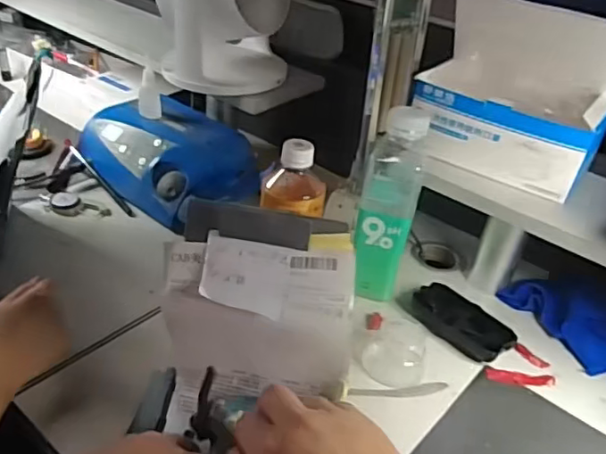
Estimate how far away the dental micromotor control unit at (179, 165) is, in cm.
82.6
